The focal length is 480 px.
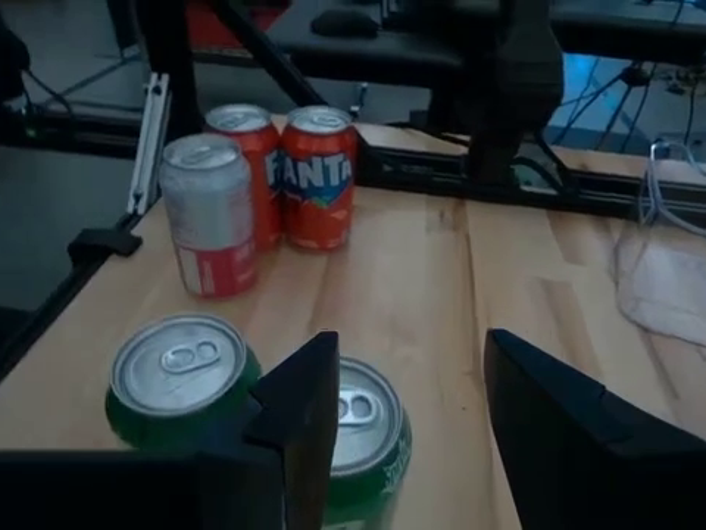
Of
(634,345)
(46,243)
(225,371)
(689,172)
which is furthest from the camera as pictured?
(689,172)

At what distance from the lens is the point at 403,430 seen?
7.29 inches

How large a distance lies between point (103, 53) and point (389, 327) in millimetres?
4141

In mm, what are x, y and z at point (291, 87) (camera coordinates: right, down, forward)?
(-66, -191, 517)

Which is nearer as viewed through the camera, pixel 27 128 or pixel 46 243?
pixel 46 243

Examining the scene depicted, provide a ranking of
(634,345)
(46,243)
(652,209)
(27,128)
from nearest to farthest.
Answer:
(634,345), (46,243), (652,209), (27,128)

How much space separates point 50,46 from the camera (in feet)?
12.033

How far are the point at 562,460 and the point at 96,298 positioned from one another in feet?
1.359

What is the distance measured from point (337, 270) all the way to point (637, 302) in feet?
0.912

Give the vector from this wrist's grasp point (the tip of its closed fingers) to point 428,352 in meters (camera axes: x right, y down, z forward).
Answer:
(0.048, 0.050, 0.266)

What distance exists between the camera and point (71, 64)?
342.6 cm

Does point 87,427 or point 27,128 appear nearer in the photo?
point 87,427

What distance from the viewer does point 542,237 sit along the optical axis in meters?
0.509

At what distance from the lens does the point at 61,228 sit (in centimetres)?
50.2

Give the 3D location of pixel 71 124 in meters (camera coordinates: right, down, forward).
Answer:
(-0.362, -0.181, 0.614)

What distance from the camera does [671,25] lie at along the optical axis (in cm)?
75.4

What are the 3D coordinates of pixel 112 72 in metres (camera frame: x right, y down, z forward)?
(-1.716, -1.369, 3.408)

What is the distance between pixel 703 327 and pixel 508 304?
17.2 cm

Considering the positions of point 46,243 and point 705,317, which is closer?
point 705,317

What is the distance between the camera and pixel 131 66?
11.576ft

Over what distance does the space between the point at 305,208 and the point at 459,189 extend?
215mm

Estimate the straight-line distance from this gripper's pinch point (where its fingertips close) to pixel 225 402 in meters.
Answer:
0.109

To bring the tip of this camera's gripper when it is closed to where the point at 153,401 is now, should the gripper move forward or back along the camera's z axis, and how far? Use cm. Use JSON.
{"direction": "forward", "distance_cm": 7.5}

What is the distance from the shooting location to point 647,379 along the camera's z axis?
36.6cm

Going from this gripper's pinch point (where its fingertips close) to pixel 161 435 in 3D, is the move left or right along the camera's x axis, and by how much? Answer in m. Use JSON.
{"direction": "left", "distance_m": 0.085}

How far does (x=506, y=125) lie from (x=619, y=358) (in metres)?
0.259

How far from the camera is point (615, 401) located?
0.069 metres
